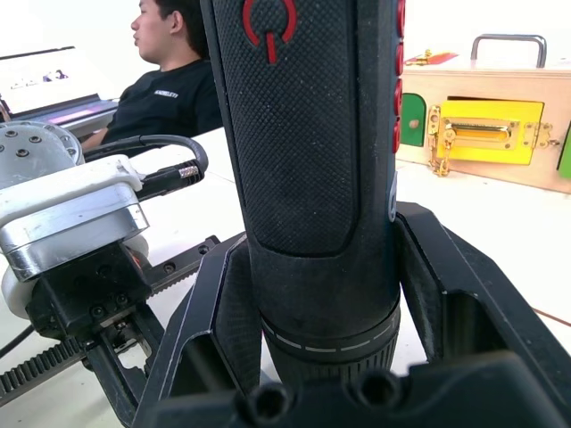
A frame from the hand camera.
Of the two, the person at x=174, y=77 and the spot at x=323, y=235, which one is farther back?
Probably the person at x=174, y=77.

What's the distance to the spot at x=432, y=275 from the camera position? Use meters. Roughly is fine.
Its depth is about 0.06 meters.

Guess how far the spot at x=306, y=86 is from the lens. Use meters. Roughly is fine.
I'd say 0.06 meters.

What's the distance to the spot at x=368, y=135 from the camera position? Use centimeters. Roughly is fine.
6 centimeters or so.

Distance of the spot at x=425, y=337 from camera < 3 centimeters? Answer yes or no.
No.

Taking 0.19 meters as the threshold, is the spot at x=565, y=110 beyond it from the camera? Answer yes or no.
Yes.

